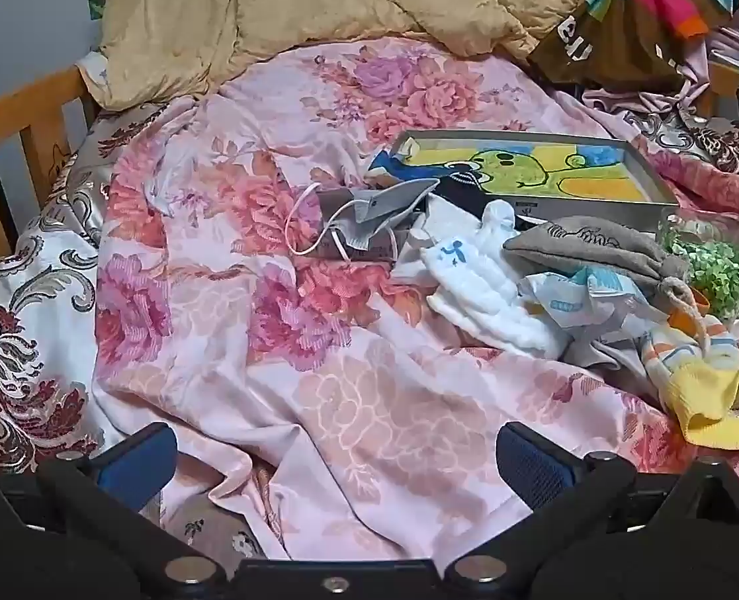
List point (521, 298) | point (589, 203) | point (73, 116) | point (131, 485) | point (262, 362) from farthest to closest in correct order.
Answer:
point (73, 116) → point (589, 203) → point (521, 298) → point (262, 362) → point (131, 485)

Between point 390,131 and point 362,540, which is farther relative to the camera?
point 390,131

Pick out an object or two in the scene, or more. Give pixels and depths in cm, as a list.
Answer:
- grey drawstring pouch (589, 246): 33.1 cm
- grey face mask (378, 210): 40.3 cm
- yellow striped sock (722, 388): 24.2 cm
- shallow grey box (655, 176): 54.8 cm

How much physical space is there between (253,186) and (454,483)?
0.374 meters

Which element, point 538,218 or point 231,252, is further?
point 538,218

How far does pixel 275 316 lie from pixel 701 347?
0.311m

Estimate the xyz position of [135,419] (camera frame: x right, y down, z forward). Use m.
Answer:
(-0.135, 0.069, 0.259)

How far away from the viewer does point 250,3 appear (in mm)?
905

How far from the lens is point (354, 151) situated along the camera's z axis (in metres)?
0.663

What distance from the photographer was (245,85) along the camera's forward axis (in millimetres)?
854

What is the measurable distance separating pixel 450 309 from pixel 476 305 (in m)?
0.020

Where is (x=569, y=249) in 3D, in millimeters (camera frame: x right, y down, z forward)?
(143, -36, 334)

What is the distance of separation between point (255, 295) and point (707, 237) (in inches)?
16.54

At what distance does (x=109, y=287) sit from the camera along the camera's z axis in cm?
32.0

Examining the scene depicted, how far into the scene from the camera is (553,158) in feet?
2.237

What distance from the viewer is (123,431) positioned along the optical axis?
256 millimetres

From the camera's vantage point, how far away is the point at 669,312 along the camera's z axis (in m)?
0.299

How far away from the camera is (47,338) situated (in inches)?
11.97
